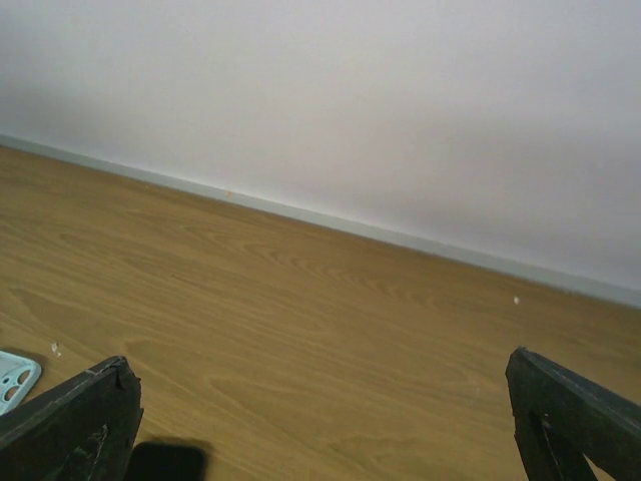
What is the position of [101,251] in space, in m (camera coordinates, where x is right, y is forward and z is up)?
(-0.292, 0.516, -0.012)

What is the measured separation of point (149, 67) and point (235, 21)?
5.85 inches

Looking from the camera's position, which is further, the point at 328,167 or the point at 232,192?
the point at 232,192

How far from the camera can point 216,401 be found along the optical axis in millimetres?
383

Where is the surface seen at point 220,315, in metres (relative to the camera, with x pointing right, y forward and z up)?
(-0.115, 0.444, -0.083)

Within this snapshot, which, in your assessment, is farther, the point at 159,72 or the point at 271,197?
the point at 271,197

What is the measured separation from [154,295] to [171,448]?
0.595ft

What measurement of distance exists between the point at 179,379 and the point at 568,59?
1.472 feet

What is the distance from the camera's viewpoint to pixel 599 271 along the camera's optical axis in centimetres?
44.4

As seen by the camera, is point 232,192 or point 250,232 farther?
point 232,192

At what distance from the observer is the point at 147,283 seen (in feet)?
1.568

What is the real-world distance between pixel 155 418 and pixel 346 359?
194 millimetres

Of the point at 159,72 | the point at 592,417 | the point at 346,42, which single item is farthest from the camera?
the point at 159,72

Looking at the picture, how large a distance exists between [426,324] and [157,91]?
425 millimetres

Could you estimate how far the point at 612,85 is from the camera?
30.0 cm

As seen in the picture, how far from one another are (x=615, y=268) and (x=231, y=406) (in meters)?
0.438

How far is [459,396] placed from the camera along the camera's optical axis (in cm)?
37.1

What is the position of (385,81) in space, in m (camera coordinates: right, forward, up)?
(0.059, 0.366, 0.150)

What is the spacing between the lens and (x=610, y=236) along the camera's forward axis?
404 mm

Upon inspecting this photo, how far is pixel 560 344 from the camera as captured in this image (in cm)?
39.7

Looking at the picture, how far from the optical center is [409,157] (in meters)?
0.423

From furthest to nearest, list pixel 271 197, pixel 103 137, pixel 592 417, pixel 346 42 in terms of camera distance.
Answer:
pixel 103 137, pixel 271 197, pixel 346 42, pixel 592 417

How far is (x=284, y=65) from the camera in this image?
15.43 inches
